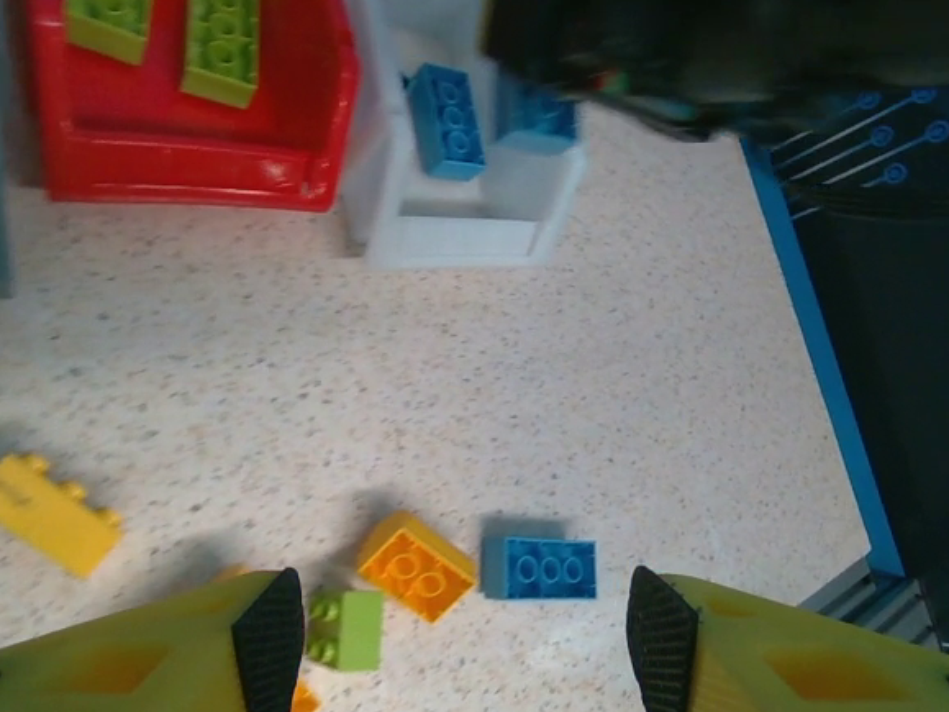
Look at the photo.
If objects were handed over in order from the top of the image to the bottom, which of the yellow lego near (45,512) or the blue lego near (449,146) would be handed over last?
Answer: the yellow lego
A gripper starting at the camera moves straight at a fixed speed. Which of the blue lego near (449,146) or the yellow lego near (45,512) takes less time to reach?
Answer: the yellow lego
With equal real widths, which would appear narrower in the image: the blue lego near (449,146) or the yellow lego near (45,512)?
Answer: the blue lego
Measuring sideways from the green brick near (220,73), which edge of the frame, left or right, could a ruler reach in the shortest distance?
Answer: left
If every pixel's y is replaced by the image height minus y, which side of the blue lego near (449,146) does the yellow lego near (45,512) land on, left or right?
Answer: left
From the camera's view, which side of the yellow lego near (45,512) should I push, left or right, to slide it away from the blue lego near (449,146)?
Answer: right
